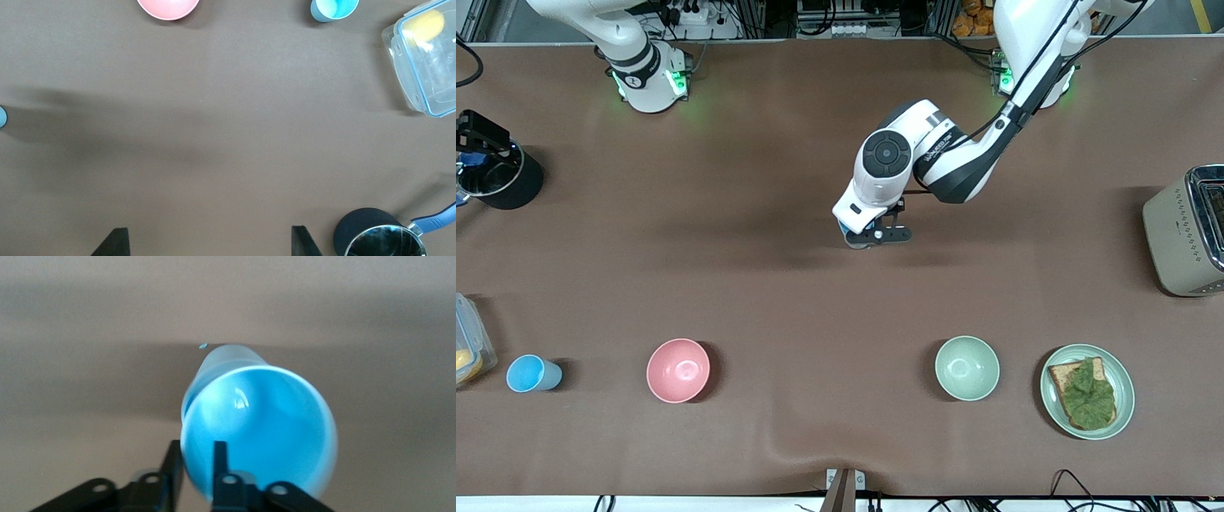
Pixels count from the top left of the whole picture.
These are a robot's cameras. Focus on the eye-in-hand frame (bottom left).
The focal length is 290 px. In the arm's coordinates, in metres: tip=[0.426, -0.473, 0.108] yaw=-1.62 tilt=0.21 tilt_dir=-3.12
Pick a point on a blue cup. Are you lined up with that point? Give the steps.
Blue cup: at (256, 427)
Going straight down, the gripper lands at: (197, 468)
Gap right in the image ≈ 0.043 m
Gap up in the image ≈ -0.015 m (as if seen from straight overhead; perspective puts the point's pixel above the landing spot)
Image right, in the arm's axes = (cos(yaw), sin(yaw)) = (cos(-1.62), sin(-1.62)) = (-0.049, -0.999)
Image up, in the arm's axes = (-sin(yaw), cos(yaw)) = (0.999, -0.049)
Move = gap right · image right + gap up · image up = 0.043 · (-0.049, -0.999) + (-0.015) · (0.999, -0.049) = (-0.017, -0.042) m
New position = tip + move = (0.426, -0.473) + (-0.017, -0.042) = (0.409, -0.515) m
Distance to move = √((-0.017)² + (-0.042)²) = 0.045 m
Lined up (within 0.02 m)? 0.045 ≥ 0.02, so no
